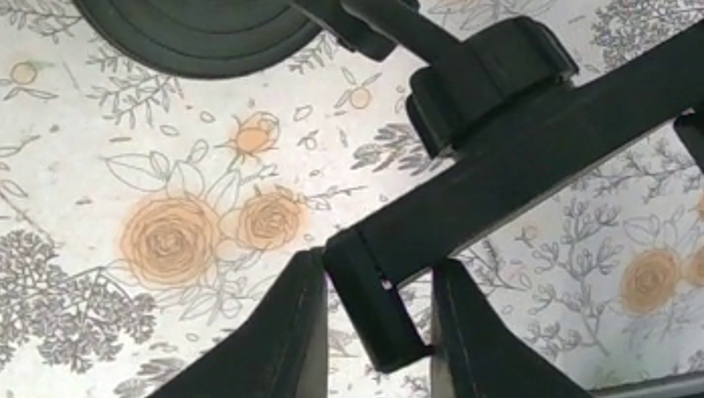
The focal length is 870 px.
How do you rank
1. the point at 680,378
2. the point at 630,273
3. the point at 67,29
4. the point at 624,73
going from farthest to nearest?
1. the point at 680,378
2. the point at 630,273
3. the point at 67,29
4. the point at 624,73

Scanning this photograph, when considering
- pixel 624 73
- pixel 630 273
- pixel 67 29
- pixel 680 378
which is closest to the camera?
pixel 624 73

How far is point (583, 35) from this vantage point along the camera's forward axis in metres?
0.396

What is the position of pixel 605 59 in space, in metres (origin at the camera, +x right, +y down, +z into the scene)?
(0.121, -0.067, 0.405)

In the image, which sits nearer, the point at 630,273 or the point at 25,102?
the point at 25,102

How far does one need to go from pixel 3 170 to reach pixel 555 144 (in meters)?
0.254

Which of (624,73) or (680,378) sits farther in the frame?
(680,378)

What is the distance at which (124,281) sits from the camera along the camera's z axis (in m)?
0.360

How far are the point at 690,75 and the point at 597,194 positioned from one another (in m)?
0.310

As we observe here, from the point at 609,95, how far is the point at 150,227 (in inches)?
10.09

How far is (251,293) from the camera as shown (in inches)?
15.10

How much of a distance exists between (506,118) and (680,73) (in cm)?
2.8

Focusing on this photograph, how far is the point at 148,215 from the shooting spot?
0.353 m

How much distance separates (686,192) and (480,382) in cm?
40.0

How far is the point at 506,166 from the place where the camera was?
0.130 m

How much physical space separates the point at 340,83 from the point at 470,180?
23.8 centimetres

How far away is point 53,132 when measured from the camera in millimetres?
328

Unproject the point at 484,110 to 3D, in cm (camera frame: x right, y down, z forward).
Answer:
(2.0, -1.4, 13.2)

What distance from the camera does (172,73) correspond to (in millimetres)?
322

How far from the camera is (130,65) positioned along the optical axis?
1.080ft

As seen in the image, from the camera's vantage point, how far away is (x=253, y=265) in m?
0.379

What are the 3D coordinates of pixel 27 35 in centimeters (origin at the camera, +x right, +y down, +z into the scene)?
(-11.5, -5.9, 31.3)
